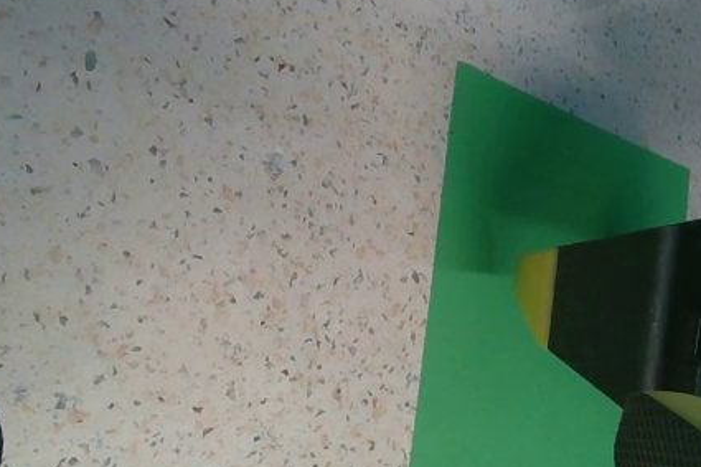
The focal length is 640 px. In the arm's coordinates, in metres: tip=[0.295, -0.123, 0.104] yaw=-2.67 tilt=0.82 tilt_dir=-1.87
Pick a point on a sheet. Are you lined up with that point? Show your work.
Sheet: at (505, 434)
Where the gripper would land if lowered straight down: (94, 336)
Error right in the image ≈ 0.169 m
Error up in the image ≈ -0.054 m
Image right, in the arm's axes = (cos(yaw), sin(yaw)) = (cos(-2.67), sin(-2.67)) = (-0.891, -0.454)
Image up, in the arm's axes = (-sin(yaw), cos(yaw)) = (0.454, -0.891)
Move = error right × image right + error up × image up = 0.169 × (-0.891, -0.454) + (-0.054) × (0.454, -0.891) = (-0.175, -0.029) m
Target = tip + move = (0.295, -0.123) + (-0.175, -0.029) = (0.120, -0.152) m
Distance to move = √((-0.175)² + (-0.029)²) = 0.177 m
Lined up (within 0.02 m)? 0.177 ≥ 0.02, so no
